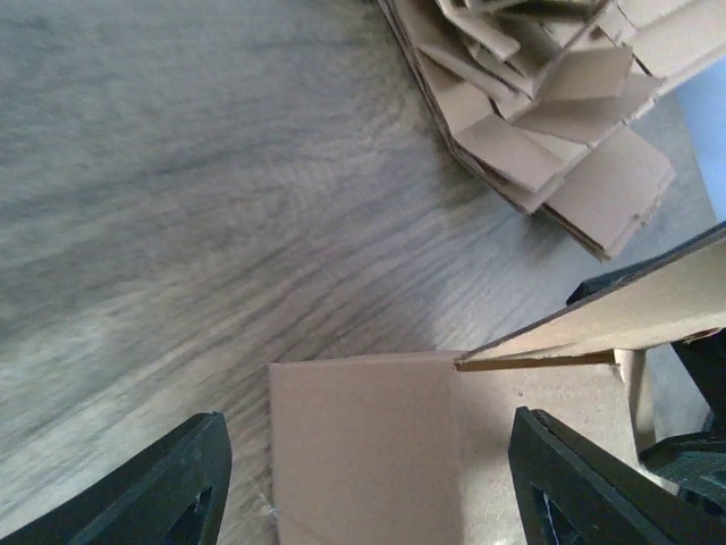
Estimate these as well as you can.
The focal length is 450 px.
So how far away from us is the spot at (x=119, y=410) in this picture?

156 mm.

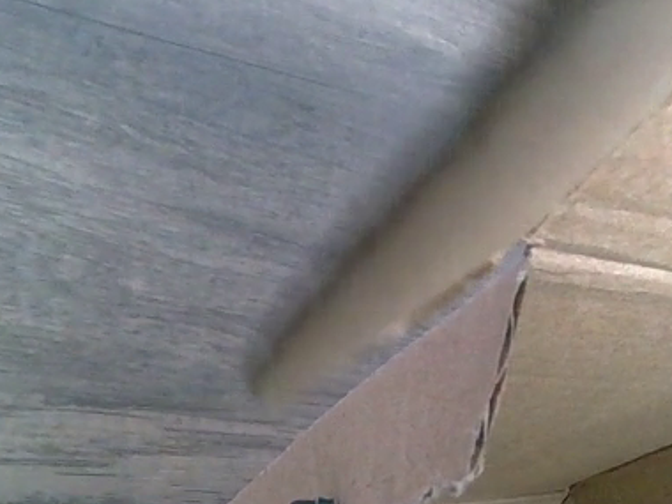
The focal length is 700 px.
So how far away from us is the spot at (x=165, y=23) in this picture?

261 mm.

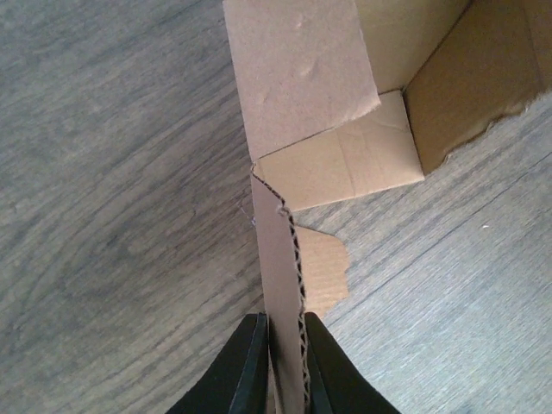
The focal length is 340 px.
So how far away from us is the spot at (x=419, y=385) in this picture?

203 mm.

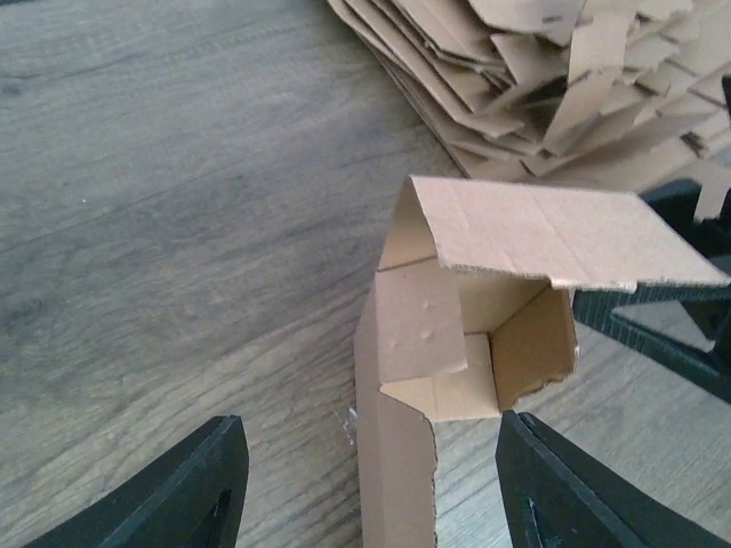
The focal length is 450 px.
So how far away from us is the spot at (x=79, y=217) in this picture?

322 mm.

